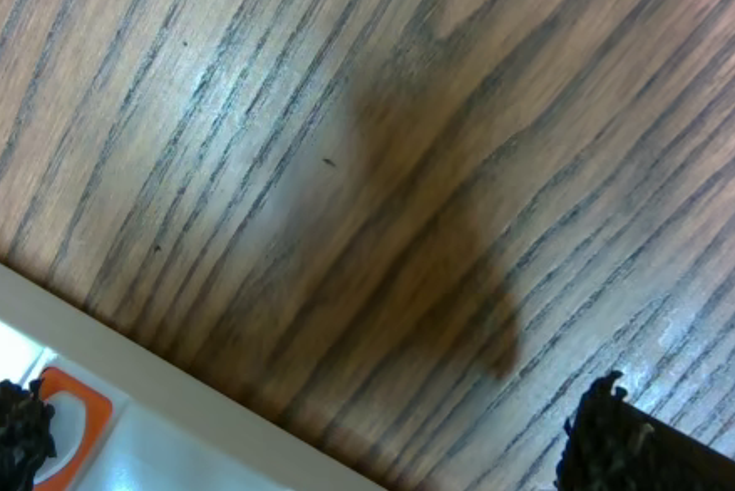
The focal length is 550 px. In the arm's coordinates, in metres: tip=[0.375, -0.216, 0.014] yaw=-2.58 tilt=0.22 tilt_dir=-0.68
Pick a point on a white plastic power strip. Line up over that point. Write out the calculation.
White plastic power strip: at (185, 454)
Going straight down, the gripper lands at: (320, 354)
Offset right in the image ~ -0.024 m
Offset up in the image ~ -0.012 m
Image right, in the arm's axes = (cos(yaw), sin(yaw)) = (cos(-2.58), sin(-2.58)) = (-0.846, -0.533)
Image up, in the arm's axes = (-sin(yaw), cos(yaw)) = (0.533, -0.846)
Move = offset right * image right + offset up * image up = -0.024 * (-0.846, -0.533) + (-0.012) * (0.533, -0.846) = (0.014, 0.023) m
Goal = tip + move = (0.375, -0.216) + (0.014, 0.023) = (0.389, -0.193) m
Distance to move = sqrt(0.014**2 + 0.023**2) = 0.027 m
Lined up before the move (within 0.02 m)? 0.027 >= 0.02, so no
